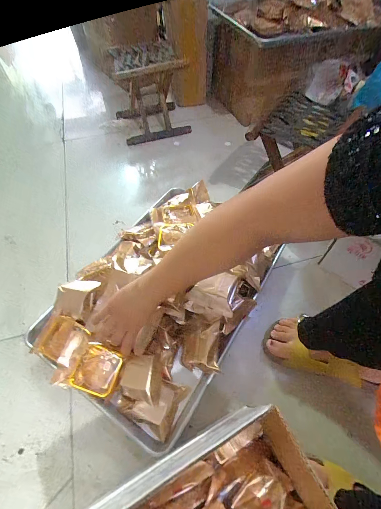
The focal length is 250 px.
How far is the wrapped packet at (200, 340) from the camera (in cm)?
56.8
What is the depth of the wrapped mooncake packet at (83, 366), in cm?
53.2
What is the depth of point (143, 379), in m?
0.514
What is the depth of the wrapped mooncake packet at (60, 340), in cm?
55.2
